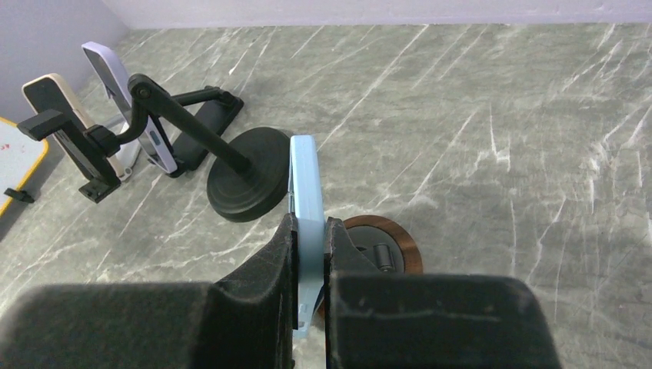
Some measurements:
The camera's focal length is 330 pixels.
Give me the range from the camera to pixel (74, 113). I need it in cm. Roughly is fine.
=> Pixel (74, 113) sits about 43 cm away.
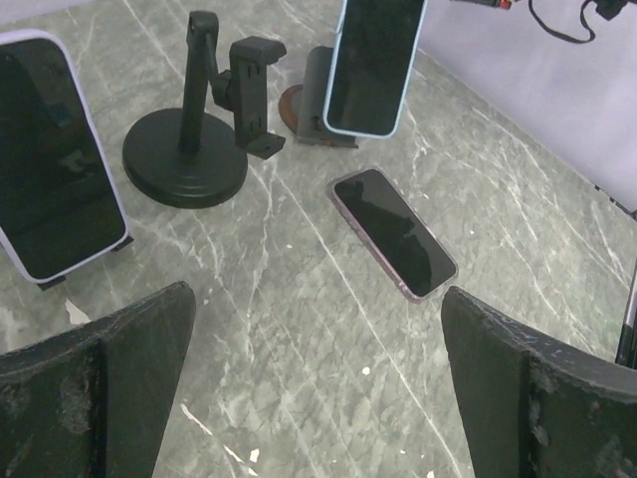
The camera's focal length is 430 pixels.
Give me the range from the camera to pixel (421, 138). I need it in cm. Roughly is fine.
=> Pixel (421, 138) sits about 55 cm away.
